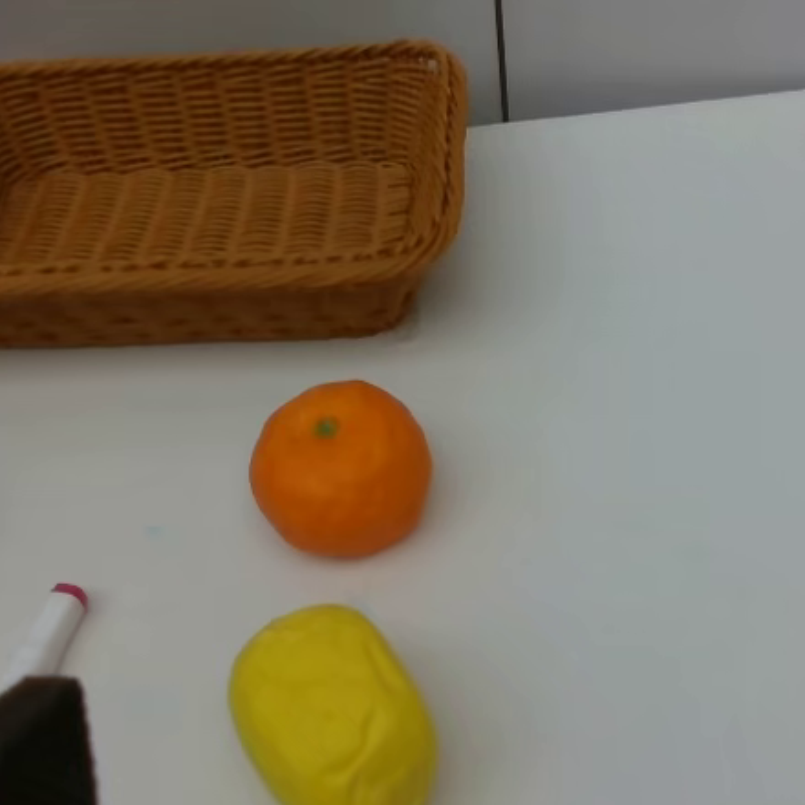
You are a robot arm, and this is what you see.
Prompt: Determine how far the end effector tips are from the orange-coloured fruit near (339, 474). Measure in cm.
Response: 30.1 centimetres

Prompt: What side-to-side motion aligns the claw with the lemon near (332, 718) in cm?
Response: Left 4.8 centimetres

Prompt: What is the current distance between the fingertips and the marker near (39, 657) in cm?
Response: 34.9 centimetres

